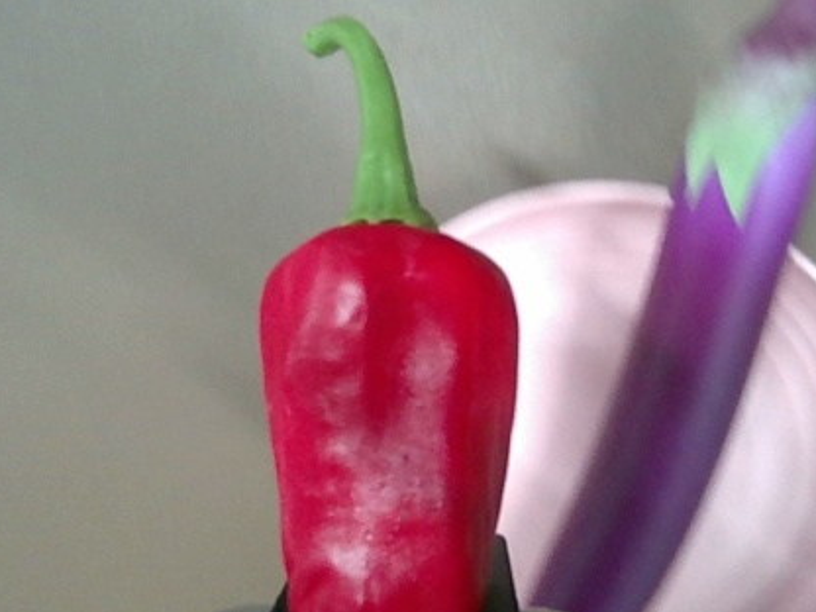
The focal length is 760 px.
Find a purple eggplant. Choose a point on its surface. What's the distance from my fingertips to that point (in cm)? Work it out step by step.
Where the fingertips would meet: pixel (405, 607), depth ≈ 16.4 cm
Purple eggplant: pixel (742, 189), depth ≈ 19.8 cm
Forward = object depth − fingertip depth = 19.8 − 16.4 = 3.4 cm
Right of the fingertips ≈ 8.6 cm
Down from the fingertips ≈ -9.7 cm
Distance = √(forward² + right² + down²) = √(3.4² + 8.6² + (-9.7)²) = 13.4 cm
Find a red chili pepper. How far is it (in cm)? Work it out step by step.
Location: (389, 320)
Edges: (267, 400), (512, 400)
Size in pixels = 512 − 267 = 245 px
Actual size ≈ 3.6 cm
Depth = focal length × actual size / size in pixels = 760 × 3.6 / 245 = 11.2 cm
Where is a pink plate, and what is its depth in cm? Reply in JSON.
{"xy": [789, 565], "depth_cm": 26.5}
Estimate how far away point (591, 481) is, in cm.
24.4
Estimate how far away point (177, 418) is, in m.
0.310
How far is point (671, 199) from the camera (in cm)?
21.8
